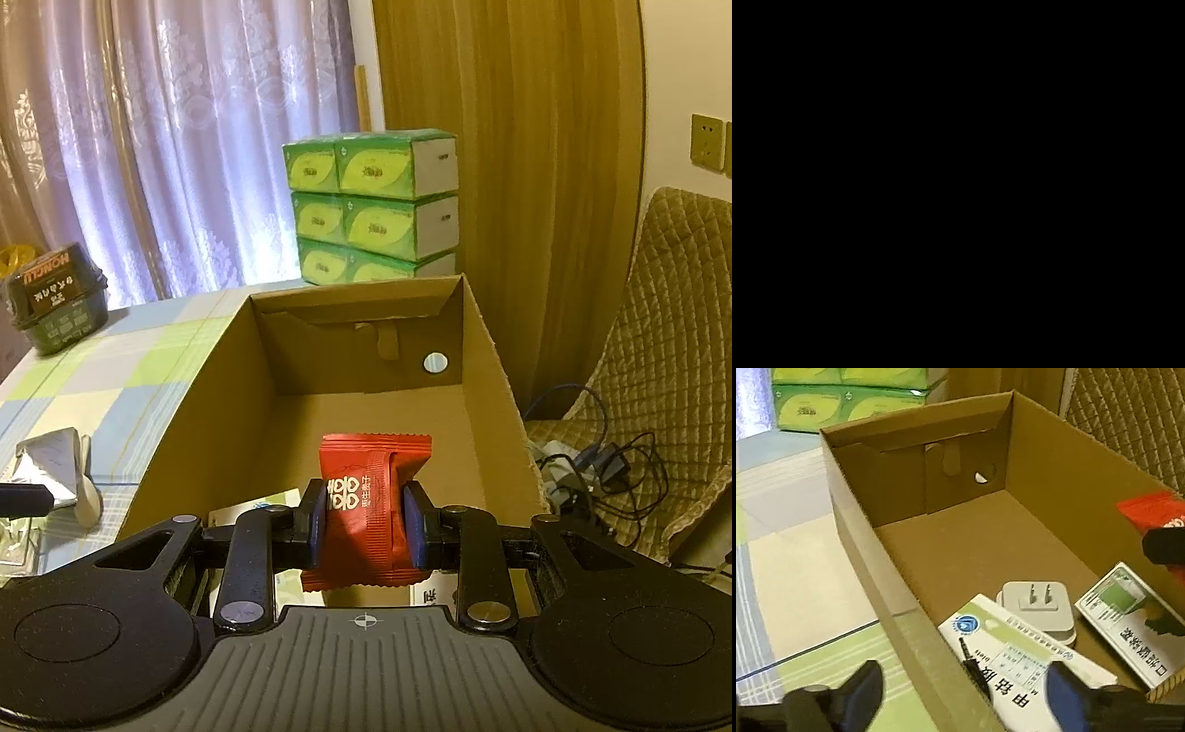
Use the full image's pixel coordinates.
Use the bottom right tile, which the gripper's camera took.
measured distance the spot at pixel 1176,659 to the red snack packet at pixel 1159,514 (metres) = 0.135
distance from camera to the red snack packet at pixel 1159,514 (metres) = 0.214
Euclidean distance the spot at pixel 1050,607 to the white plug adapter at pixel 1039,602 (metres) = 0.010
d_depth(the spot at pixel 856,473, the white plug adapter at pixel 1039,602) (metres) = 0.063
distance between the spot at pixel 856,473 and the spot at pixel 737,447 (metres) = 0.338
